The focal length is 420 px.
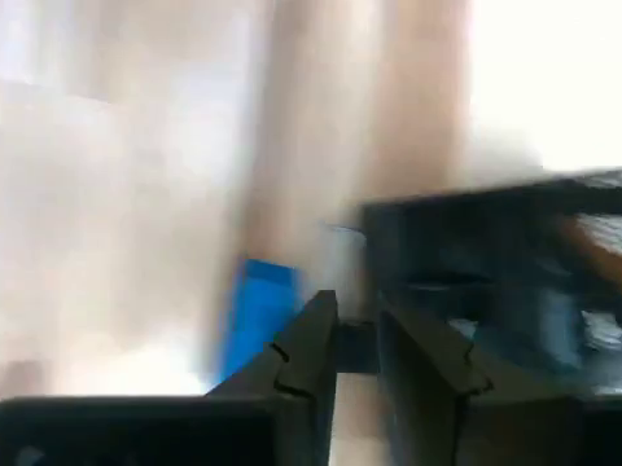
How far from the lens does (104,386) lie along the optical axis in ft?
0.477

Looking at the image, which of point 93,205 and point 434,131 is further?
point 434,131

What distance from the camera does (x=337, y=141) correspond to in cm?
16.2

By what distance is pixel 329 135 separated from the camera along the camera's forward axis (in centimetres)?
16.1

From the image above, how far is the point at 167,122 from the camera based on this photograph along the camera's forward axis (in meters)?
0.148

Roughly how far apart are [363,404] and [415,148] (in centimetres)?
10.6

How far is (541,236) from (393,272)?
0.056 metres

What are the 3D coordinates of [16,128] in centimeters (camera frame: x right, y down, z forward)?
(-9.5, -3.4, 13.7)

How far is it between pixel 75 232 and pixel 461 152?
0.492 feet

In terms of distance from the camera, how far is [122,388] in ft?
0.481

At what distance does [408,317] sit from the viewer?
0.280ft

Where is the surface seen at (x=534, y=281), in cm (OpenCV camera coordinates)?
(8.2, 1.8, 15.1)

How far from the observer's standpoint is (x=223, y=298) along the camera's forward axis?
0.154 m

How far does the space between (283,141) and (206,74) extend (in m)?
0.036

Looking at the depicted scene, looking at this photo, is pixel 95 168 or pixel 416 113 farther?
pixel 416 113

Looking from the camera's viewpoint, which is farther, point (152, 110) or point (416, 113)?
point (416, 113)

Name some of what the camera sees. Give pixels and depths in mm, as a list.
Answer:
- organizer [574, 277]: 150 mm
- blue block [253, 315]: 151 mm

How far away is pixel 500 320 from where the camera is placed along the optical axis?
15.2 centimetres
